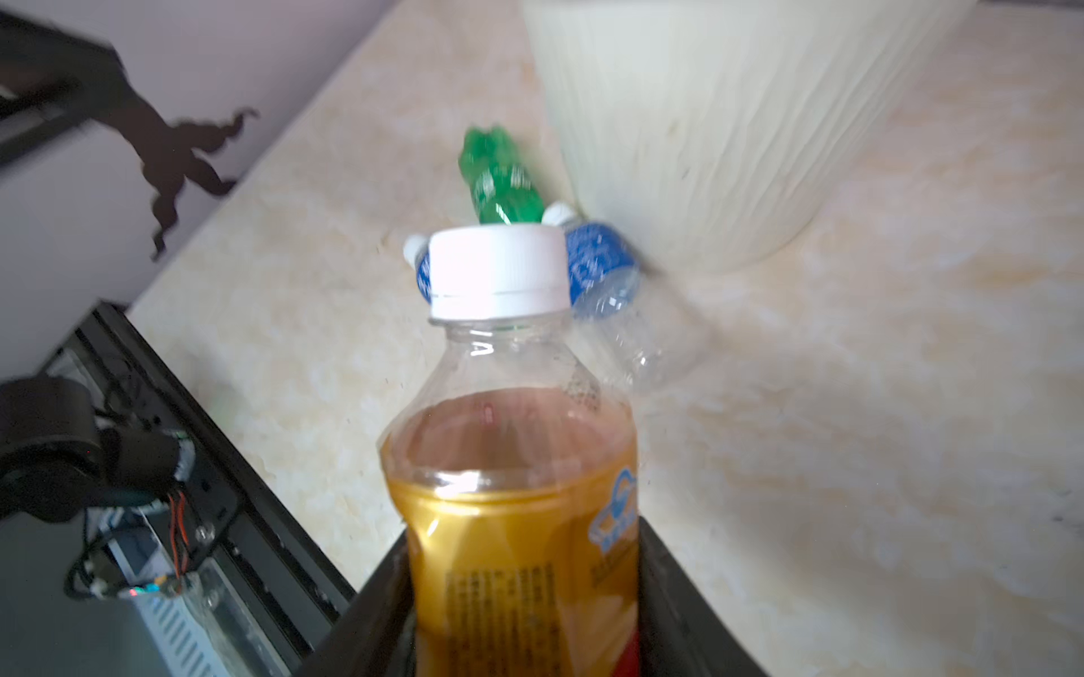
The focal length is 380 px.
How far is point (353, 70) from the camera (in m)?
0.575
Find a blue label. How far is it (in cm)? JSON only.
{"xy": [600, 252], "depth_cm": 27.8}
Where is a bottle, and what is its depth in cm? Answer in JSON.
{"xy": [494, 570], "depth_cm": 6.5}
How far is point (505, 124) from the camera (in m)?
0.447
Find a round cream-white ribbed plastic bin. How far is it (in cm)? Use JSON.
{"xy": [717, 106], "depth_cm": 17.4}
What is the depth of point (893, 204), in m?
0.300
